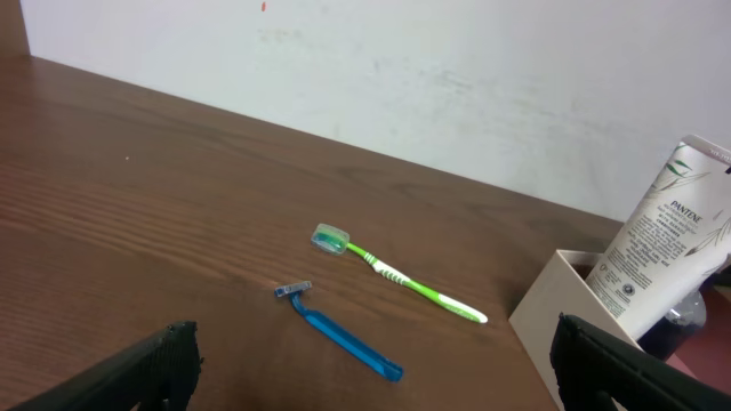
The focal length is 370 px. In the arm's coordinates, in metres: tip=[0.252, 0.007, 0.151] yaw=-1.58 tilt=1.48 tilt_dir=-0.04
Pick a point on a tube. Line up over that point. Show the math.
Tube: pixel (669, 246)
Spot straight below the gripper: below the image
Gap right in the image ≈ 0.209 m
Gap up in the image ≈ 0.127 m
Image right, in the arm's axes = (cos(yaw), sin(yaw)) = (cos(-1.58), sin(-1.58)) = (-0.009, -1.000)
Image up, in the arm's axes = (-sin(yaw), cos(yaw)) = (1.000, -0.009)
Move = gap right · image right + gap up · image up = 0.209 · (-0.009, -1.000) + 0.127 · (1.000, -0.009) = (0.125, -0.210) m
New position = tip + move = (0.252, 0.007) + (0.125, -0.210) = (0.377, -0.203) m
Distance to move = √(0.125² + (-0.210)²) = 0.244 m
Lined up before moving (within 0.02 m)? 0.244 ≥ 0.02, so no
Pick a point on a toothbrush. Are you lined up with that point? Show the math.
Toothbrush: pixel (395, 274)
Spot straight below the gripper: below the image
Gap right in the image ≈ 0.075 m
Gap up in the image ≈ 0.212 m
Image right, in the arm's axes = (cos(yaw), sin(yaw)) = (cos(-1.58), sin(-1.58)) = (-0.009, -1.000)
Image up, in the arm's axes = (-sin(yaw), cos(yaw)) = (1.000, -0.009)
Move = gap right · image right + gap up · image up = 0.075 · (-0.009, -1.000) + 0.212 · (1.000, -0.009) = (0.211, -0.077) m
New position = tip + move = (0.252, 0.007) + (0.211, -0.077) = (0.463, -0.070) m
Distance to move = √(0.211² + (-0.077)²) = 0.225 m
Lined up (within 0.02 m)? 0.225 ≥ 0.02, so no
